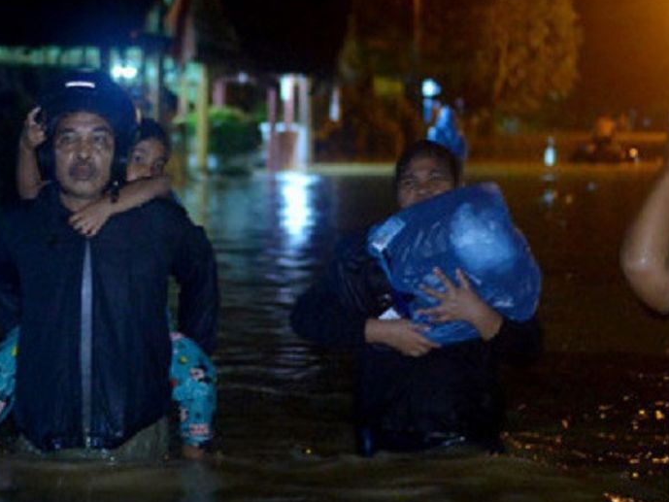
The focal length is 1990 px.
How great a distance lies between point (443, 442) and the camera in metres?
6.11

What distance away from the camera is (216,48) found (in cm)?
4123

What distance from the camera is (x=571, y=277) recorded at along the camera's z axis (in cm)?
1843

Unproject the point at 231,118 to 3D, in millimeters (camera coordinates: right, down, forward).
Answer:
(-2455, -3151, 47621)

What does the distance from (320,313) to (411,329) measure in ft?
1.06

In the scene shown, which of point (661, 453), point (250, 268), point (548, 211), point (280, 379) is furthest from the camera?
point (548, 211)

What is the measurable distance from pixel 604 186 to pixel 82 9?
34.8 feet

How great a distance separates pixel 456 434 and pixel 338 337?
0.47 m

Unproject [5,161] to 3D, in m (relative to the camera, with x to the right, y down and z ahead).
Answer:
(-4.79, -1.30, 29.17)

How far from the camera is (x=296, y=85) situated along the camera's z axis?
54.8 meters

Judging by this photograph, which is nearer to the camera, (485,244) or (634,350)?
(485,244)

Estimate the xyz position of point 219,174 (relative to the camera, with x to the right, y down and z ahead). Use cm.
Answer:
(-255, -171, 4445)

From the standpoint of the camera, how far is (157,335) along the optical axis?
20.1 ft

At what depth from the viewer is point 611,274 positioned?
61.6 ft

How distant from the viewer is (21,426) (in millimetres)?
6137

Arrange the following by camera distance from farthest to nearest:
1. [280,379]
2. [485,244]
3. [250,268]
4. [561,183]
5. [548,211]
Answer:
1. [561,183]
2. [548,211]
3. [250,268]
4. [280,379]
5. [485,244]

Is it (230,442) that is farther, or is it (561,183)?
(561,183)

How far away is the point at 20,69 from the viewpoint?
128 ft

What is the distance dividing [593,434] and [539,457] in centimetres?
84

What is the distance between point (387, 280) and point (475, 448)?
1.98 ft

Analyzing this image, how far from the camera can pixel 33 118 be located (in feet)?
20.6

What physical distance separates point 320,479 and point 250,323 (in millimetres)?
7991

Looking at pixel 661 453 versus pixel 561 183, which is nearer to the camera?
pixel 661 453
